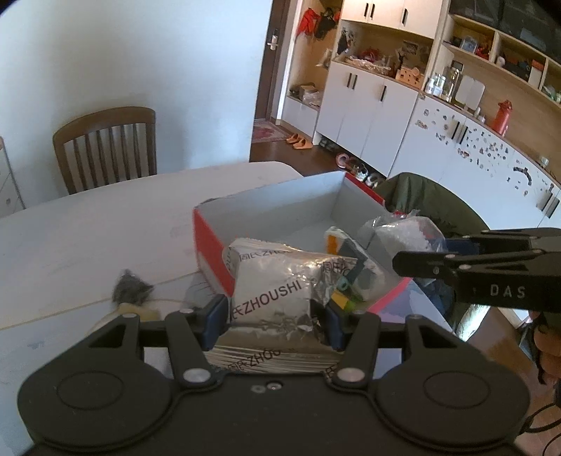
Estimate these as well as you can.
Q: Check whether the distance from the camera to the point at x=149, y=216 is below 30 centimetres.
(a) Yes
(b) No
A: (b)
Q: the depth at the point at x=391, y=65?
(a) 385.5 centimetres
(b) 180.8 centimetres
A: (b)
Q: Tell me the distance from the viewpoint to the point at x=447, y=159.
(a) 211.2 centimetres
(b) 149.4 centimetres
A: (b)
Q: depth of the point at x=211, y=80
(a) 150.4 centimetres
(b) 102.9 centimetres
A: (b)
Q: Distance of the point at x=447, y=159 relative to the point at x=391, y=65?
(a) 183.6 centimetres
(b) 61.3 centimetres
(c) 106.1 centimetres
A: (c)
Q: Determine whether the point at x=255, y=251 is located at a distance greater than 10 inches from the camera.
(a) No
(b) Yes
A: (a)
